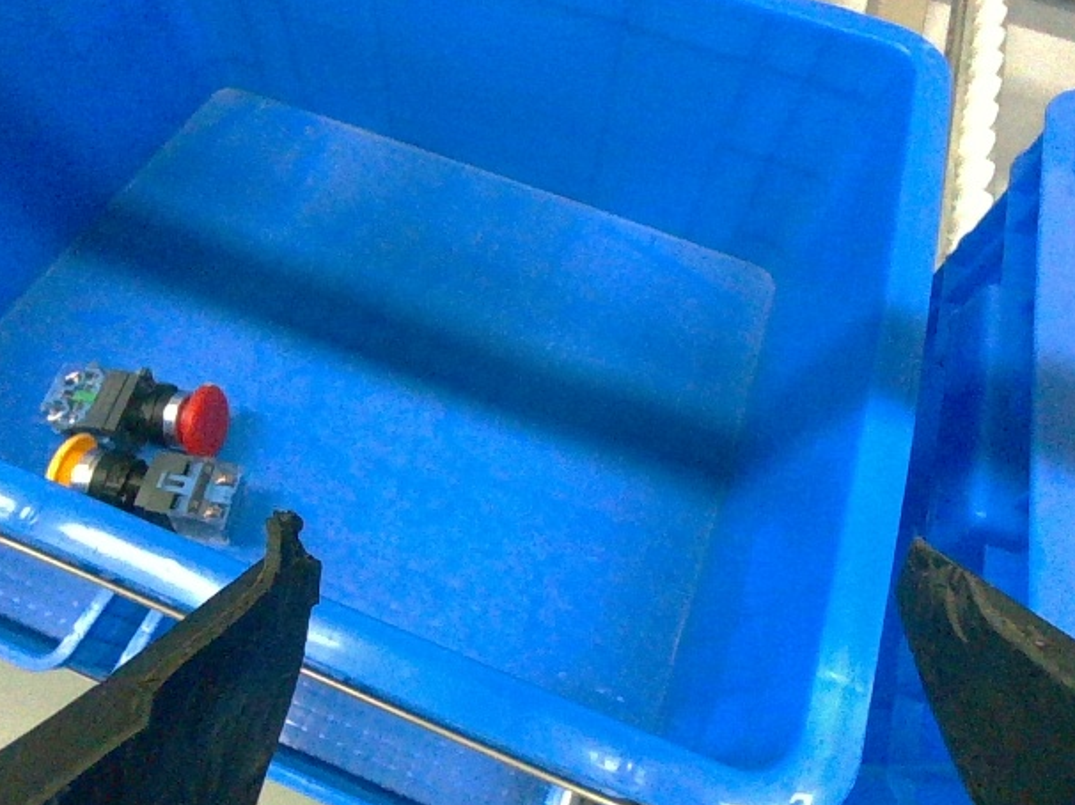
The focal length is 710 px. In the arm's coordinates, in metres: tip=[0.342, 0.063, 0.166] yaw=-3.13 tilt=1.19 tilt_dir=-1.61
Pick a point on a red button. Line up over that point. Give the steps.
Red button: pixel (151, 410)
Going straight down, the gripper lands at: (537, 719)
Gap right in the picture ≈ -0.174 m
Gap up in the picture ≈ 0.157 m
Picture right, in the arm's axes = (cos(yaw), sin(yaw)) = (cos(-3.13), sin(-3.13)) = (-1.000, -0.012)
Picture up, in the arm's axes = (-sin(yaw), cos(yaw)) = (0.012, -1.000)
Move = gap right · picture right + gap up · picture up = -0.174 · (-1.000, -0.012) + 0.157 · (0.012, -1.000) = (0.176, -0.155) m
New position = tip + move = (0.342, 0.063) + (0.176, -0.155) = (0.518, -0.092) m
Length of the move = √(0.176² + (-0.155)²) = 0.235 m
Lined up before the move (within 0.02 m)? 0.235 ≥ 0.02, so no
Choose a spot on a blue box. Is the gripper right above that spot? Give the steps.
Blue box: pixel (497, 392)
Going straight down, the gripper lands at: (537, 719)
Gap right in the picture ≈ -0.011 m
Gap up in the picture ≈ 0.202 m
Picture right, in the arm's axes = (cos(yaw), sin(yaw)) = (cos(-3.13), sin(-3.13)) = (-1.000, -0.012)
Picture up, in the arm's axes = (-sin(yaw), cos(yaw)) = (0.012, -1.000)
Move = gap right · picture right + gap up · picture up = -0.011 · (-1.000, -0.012) + 0.202 · (0.012, -1.000) = (0.013, -0.202) m
New position = tip + move = (0.342, 0.063) + (0.013, -0.202) = (0.355, -0.139) m
Length of the move = √(0.013² + (-0.202)²) = 0.202 m
Lined up (within 0.02 m)? 0.202 ≥ 0.02, so no
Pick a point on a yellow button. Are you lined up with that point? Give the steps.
Yellow button: pixel (137, 481)
Going straight down, the gripper lands at: (537, 719)
Gap right in the picture ≈ -0.168 m
Gap up in the picture ≈ 0.119 m
Picture right, in the arm's axes = (cos(yaw), sin(yaw)) = (cos(-3.13), sin(-3.13)) = (-1.000, -0.012)
Picture up, in the arm's axes = (-sin(yaw), cos(yaw)) = (0.012, -1.000)
Move = gap right · picture right + gap up · picture up = -0.168 · (-1.000, -0.012) + 0.119 · (0.012, -1.000) = (0.169, -0.117) m
New position = tip + move = (0.342, 0.063) + (0.169, -0.117) = (0.511, -0.054) m
Length of the move = √(0.169² + (-0.117)²) = 0.206 m
Lined up (within 0.02 m)? 0.206 ≥ 0.02, so no
